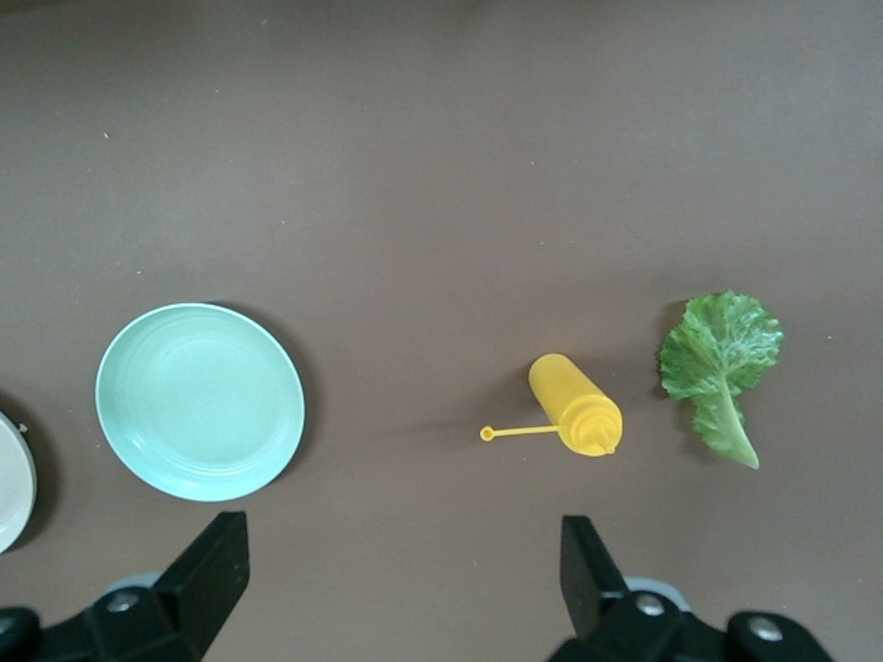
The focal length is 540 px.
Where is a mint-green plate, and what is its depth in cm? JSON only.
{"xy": [197, 389], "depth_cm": 52.5}
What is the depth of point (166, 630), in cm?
9.9
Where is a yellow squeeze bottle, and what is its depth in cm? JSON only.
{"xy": [587, 419], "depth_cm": 38.5}
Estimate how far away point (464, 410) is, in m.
0.54
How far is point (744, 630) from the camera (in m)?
0.10
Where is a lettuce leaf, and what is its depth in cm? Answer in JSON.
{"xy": [719, 352], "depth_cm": 50.7}
